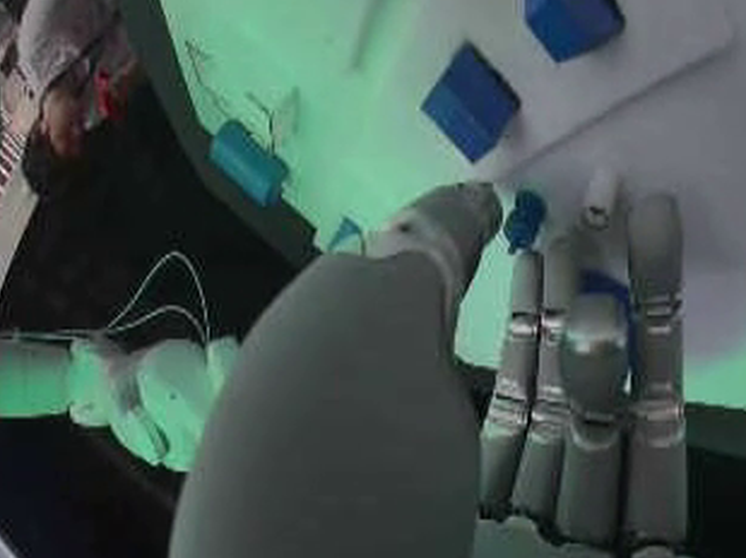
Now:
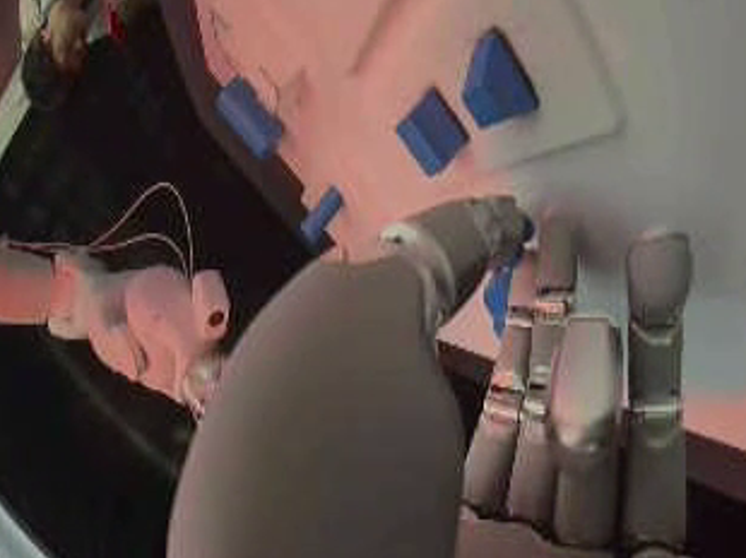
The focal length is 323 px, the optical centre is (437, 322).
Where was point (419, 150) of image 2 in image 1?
[458, 128]
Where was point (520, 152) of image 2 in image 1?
[594, 105]
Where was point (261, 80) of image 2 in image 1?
[251, 111]
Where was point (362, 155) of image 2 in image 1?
[376, 172]
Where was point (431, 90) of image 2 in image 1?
[465, 48]
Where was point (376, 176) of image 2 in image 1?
[396, 194]
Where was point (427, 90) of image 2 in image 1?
[458, 50]
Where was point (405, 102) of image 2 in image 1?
[429, 77]
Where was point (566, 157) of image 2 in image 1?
[651, 105]
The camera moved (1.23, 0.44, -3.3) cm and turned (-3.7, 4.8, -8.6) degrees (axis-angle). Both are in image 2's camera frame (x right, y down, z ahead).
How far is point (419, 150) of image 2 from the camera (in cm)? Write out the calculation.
In image 1: (458, 128)
Lens distortion: too large to triangulate
Depth by eye ~ 11.3 cm
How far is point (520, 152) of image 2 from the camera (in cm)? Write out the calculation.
In image 1: (594, 105)
Lens distortion: too large to triangulate
Depth by eye ~ 10.7 cm
